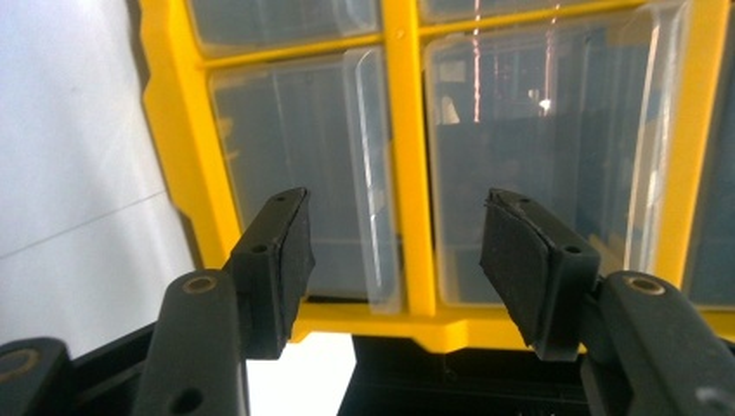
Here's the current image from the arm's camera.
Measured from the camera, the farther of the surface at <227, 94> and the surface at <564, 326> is the surface at <227, 94>.
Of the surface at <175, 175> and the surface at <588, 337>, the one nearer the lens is the surface at <588, 337>.
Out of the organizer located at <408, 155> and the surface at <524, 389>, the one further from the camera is the surface at <524, 389>.
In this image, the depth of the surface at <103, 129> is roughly 14.4 cm.
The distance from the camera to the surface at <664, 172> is 13.1 cm.
